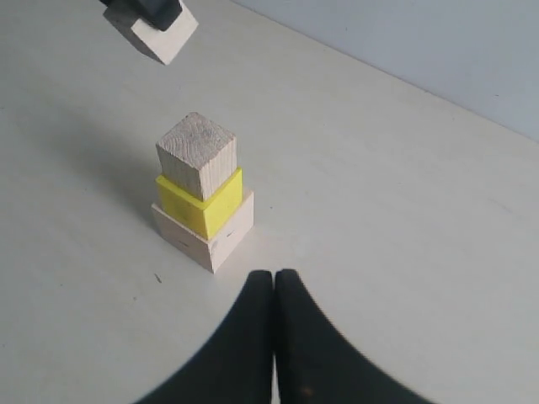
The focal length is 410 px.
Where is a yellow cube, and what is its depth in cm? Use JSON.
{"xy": [206, 216], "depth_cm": 38.6}
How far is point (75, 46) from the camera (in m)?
0.711
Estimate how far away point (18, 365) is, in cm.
43.0
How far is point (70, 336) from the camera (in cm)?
44.8
